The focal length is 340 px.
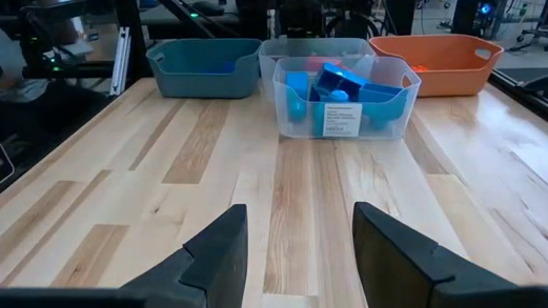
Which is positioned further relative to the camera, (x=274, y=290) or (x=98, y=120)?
(x=98, y=120)

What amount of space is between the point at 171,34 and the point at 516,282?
0.744m

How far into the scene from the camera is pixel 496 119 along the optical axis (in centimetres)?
53.9

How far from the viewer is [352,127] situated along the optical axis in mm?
474

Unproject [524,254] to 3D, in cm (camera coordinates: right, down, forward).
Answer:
(21.6, 8.8, 29.9)

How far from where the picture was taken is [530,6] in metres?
4.467

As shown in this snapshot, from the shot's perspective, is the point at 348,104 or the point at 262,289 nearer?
the point at 262,289

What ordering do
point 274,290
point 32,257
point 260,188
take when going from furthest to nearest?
point 260,188
point 32,257
point 274,290

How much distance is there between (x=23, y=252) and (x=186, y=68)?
0.506 meters

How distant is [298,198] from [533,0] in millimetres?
5593

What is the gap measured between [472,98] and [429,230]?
1.279 feet

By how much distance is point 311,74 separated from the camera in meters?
0.574

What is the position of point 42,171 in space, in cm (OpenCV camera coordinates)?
(-29.4, 2.3, 42.1)

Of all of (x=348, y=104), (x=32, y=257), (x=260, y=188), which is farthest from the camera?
(x=348, y=104)

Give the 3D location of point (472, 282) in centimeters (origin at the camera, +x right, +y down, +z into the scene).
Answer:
(3.5, 2.3, 6.1)

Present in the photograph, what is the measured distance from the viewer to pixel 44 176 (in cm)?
41.4

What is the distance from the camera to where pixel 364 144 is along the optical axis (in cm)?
47.5

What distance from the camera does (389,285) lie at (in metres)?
0.080

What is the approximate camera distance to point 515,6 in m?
4.486

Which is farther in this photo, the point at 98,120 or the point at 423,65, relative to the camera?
the point at 423,65

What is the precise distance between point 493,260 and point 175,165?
1.149 feet

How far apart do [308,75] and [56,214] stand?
411mm

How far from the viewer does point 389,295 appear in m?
0.080
